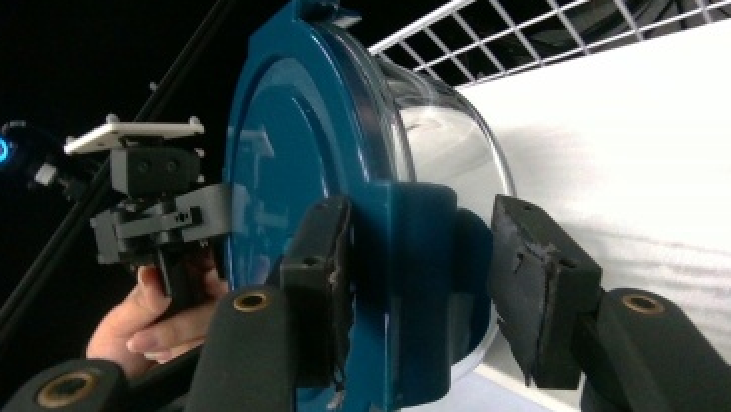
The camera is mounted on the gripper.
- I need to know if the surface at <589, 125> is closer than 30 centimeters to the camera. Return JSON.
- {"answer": false}
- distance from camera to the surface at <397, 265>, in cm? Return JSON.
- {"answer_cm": 9}
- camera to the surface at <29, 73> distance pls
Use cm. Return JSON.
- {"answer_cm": 96}
